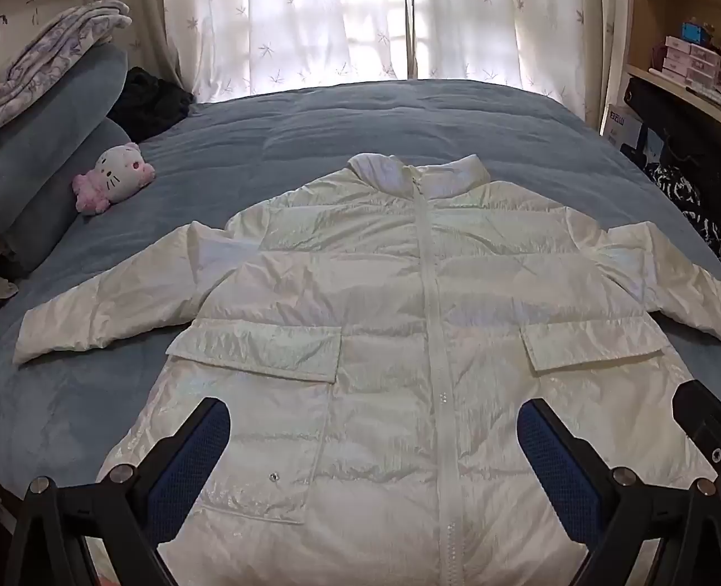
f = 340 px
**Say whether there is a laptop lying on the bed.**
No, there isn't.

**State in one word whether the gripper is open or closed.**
Open

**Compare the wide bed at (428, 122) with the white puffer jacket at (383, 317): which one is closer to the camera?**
The white puffer jacket.

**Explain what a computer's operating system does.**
It manages the computer's hardware and lets other programs run on it.

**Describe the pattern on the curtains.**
Scattered star-like shapes

